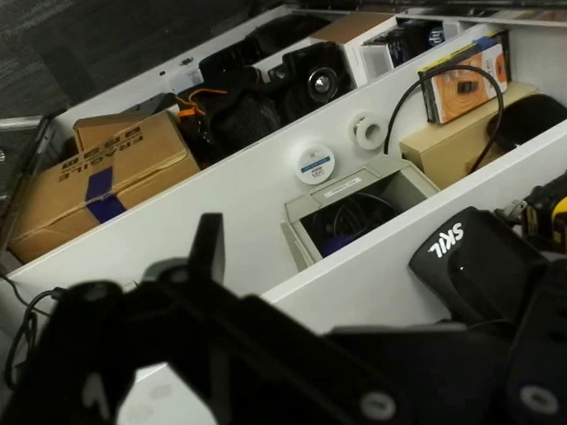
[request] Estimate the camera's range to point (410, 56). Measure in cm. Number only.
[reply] 67.8
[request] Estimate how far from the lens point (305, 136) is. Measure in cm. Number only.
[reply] 65.0
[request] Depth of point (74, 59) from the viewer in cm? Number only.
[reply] 122.4
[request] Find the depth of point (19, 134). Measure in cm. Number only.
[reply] 112.8
